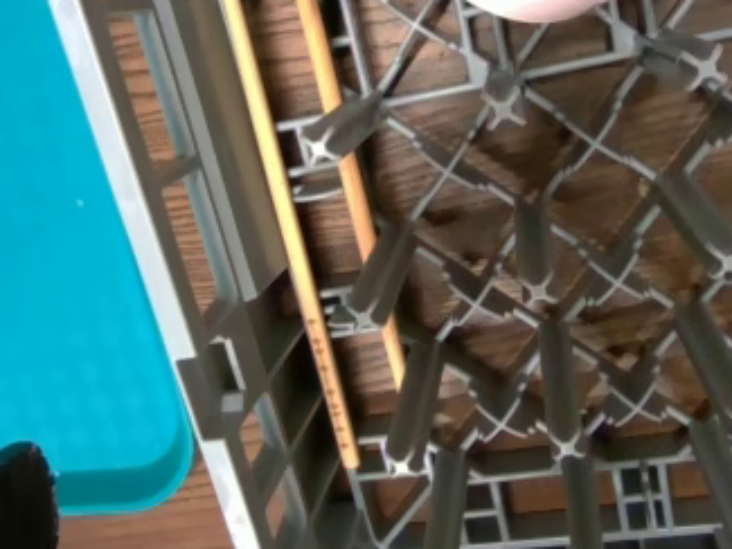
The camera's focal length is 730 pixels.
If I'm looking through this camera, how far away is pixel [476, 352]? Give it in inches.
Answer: Along the camera's viewing axis, pixel [476, 352] is 12.4 inches out.
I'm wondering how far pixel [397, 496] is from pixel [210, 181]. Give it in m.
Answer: Measured point to point, pixel [210, 181] and pixel [397, 496] are 0.181 meters apart.
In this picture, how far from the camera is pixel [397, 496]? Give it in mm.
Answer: The camera sees pixel [397, 496] at a depth of 351 millimeters.
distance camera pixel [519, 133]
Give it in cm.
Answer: Along the camera's viewing axis, pixel [519, 133] is 27.8 centimeters out.
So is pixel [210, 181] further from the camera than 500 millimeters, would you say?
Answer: No
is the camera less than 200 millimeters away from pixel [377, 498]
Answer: No
